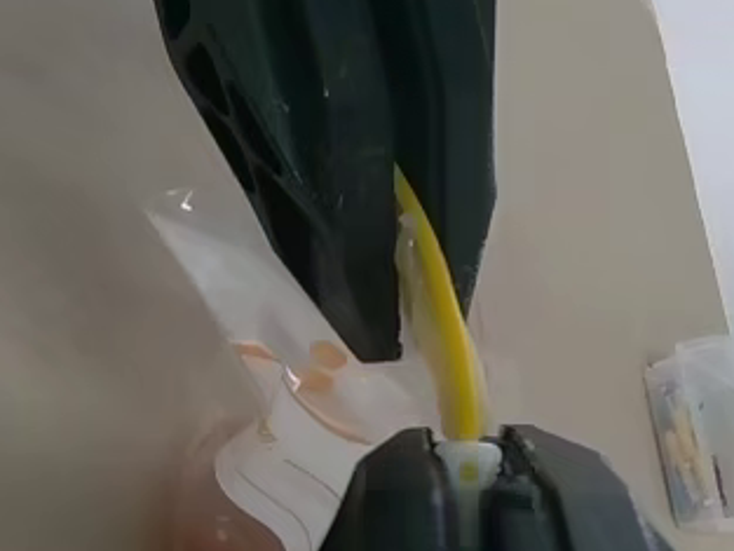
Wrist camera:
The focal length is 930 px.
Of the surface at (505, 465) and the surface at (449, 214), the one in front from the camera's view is the surface at (505, 465).
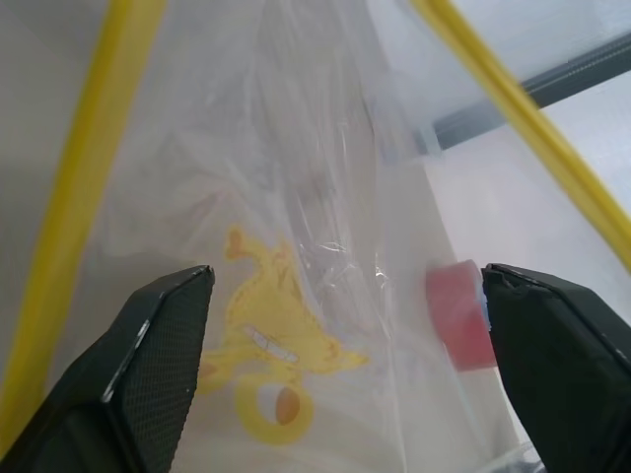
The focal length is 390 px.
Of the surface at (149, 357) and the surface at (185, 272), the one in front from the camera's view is the surface at (149, 357).
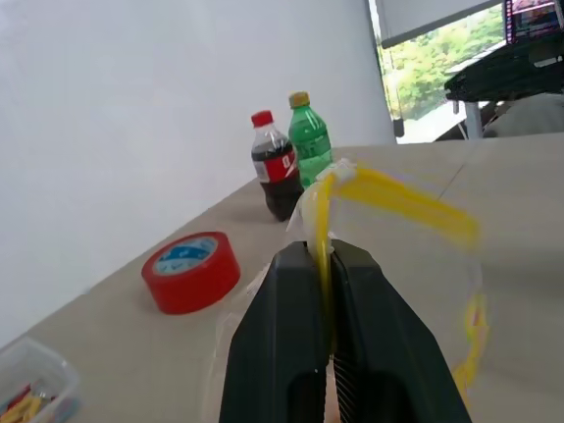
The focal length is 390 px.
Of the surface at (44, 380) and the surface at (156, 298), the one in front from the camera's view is the surface at (44, 380).
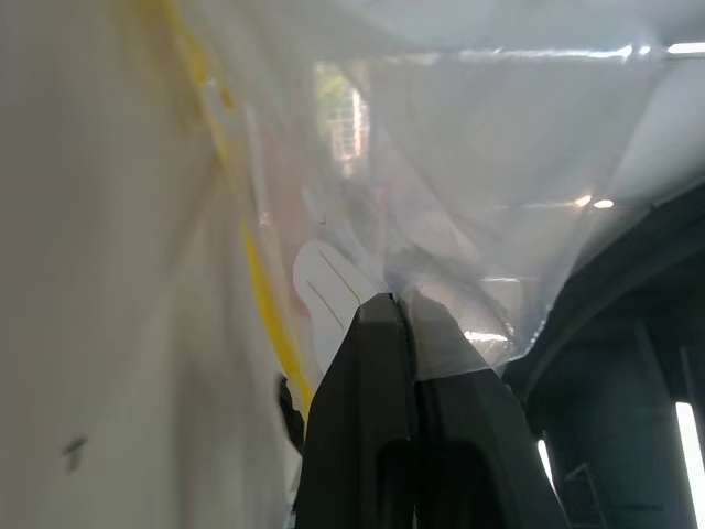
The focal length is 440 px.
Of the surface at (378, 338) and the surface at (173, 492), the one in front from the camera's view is the surface at (378, 338).
